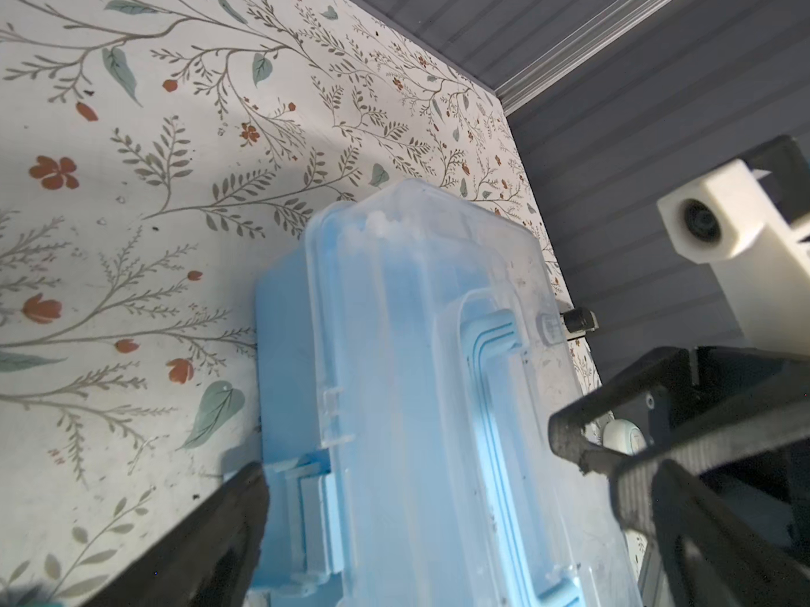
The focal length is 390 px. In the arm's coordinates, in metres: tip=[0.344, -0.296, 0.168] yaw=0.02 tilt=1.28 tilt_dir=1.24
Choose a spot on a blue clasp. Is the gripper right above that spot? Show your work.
Blue clasp: at (312, 490)
Where the gripper would land: (192, 531)
Gap right in the image ≈ 0.005 m
Gap up in the image ≈ 0.007 m
Image right, in the arm's axes = (cos(yaw), sin(yaw)) = (cos(0.02), sin(0.02)) = (1.000, 0.020)
Image up, in the arm's axes = (-sin(yaw), cos(yaw)) = (-0.020, 1.000)
Move = gap right * image right + gap up * image up = 0.005 * (1.000, 0.020) + 0.007 * (-0.020, 1.000) = (0.005, 0.007) m
Target = tip + move = (0.344, -0.296) + (0.005, 0.007) = (0.349, -0.289) m
Distance to move = sqrt(0.005^2 + 0.007^2) = 0.009 m
Lined up (within 0.02 m)? 0.009 < 0.02, so yes
